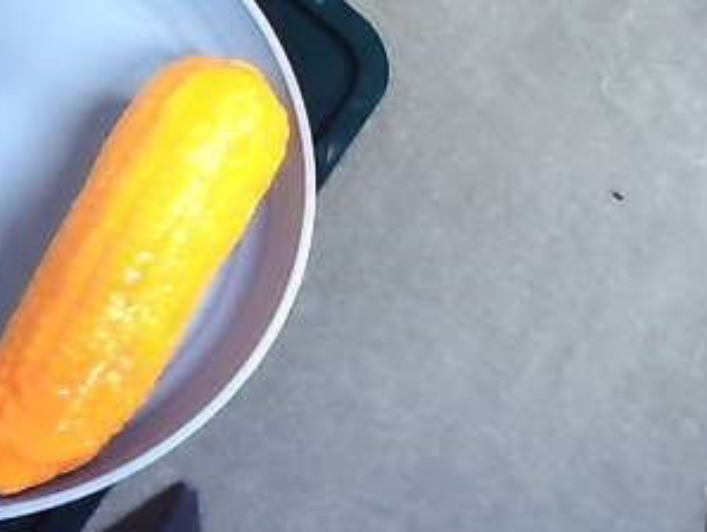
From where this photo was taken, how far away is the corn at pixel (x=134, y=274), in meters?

0.292 m

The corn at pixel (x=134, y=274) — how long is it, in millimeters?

138 mm

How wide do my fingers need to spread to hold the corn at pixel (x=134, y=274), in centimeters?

4.3 cm

